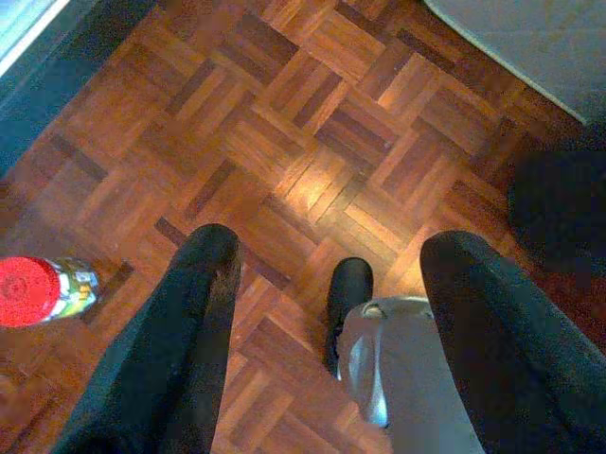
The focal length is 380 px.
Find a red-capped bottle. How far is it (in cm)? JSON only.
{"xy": [47, 288], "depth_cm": 54.7}
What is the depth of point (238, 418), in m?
0.624
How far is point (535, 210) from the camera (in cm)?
59.4
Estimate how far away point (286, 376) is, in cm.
62.3
